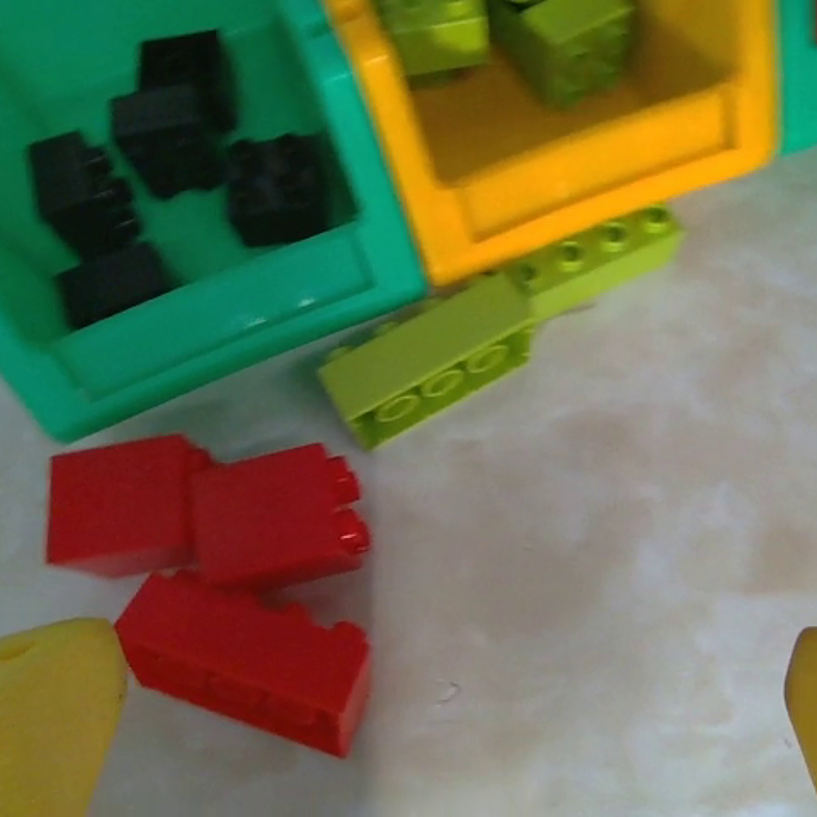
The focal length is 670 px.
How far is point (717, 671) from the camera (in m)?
0.189
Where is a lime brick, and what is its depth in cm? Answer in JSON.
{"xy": [467, 339], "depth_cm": 19.6}
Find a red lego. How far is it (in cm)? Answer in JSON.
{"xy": [244, 659], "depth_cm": 16.6}
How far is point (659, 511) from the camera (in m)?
0.207
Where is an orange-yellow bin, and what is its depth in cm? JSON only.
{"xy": [501, 174], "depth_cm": 19.6}
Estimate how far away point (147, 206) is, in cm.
25.5
